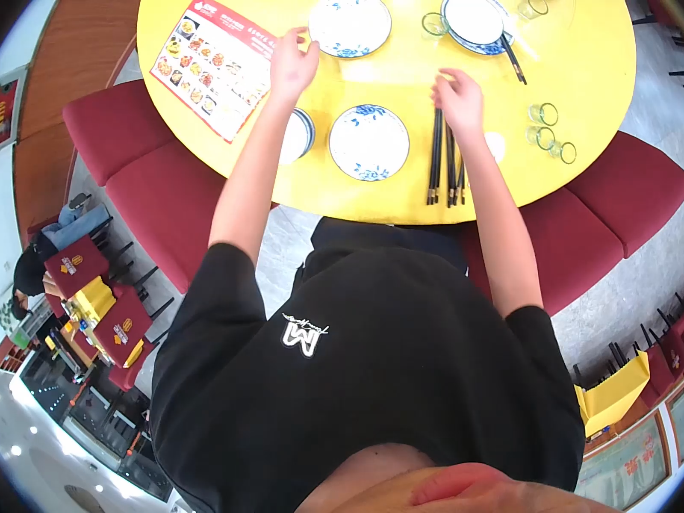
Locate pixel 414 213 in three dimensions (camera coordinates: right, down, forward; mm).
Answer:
(167, -100, 587)

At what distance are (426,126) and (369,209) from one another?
0.232 meters

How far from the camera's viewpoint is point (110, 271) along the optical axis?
162.0cm

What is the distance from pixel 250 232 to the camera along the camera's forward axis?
34.6 centimetres

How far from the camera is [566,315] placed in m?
1.372

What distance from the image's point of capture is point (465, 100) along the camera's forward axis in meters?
0.305

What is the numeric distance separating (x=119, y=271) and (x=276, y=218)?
168.3 cm

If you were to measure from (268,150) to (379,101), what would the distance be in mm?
279

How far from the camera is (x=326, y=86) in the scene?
0.474 metres

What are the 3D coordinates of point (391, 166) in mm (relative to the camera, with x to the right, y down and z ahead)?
(102, -187, 520)

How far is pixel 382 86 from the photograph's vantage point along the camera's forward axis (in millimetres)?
450

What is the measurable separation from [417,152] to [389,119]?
97 mm

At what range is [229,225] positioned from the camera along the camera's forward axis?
0.331m

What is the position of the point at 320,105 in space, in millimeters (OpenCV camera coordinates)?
(-50, -326, 499)

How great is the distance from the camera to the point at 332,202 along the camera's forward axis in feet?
2.016

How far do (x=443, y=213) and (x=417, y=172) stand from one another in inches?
4.67

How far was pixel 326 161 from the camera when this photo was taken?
562 millimetres
